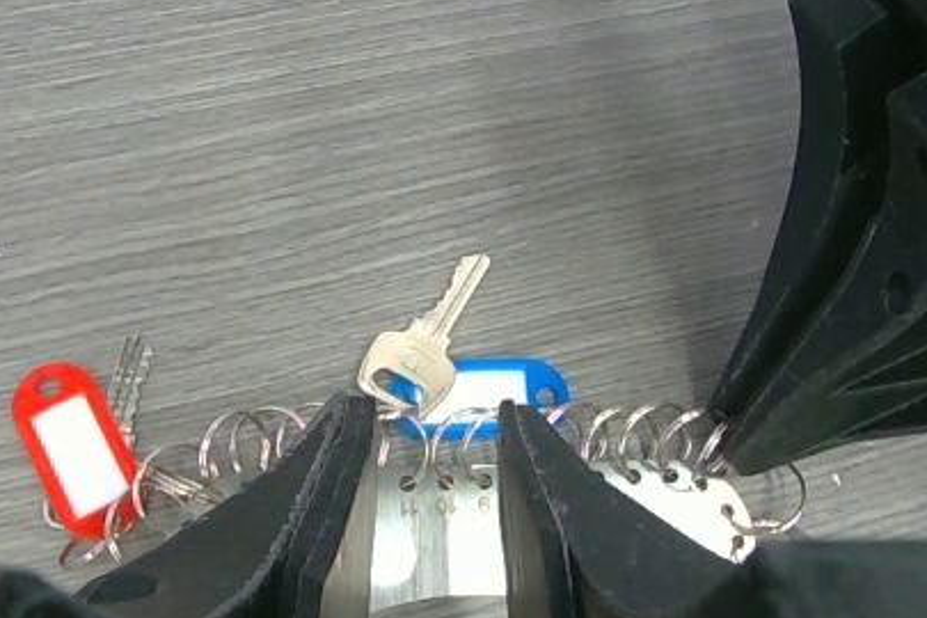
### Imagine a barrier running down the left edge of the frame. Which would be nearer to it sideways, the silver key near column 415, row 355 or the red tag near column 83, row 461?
the red tag

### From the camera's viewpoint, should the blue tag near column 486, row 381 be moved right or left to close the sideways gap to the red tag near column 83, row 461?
left

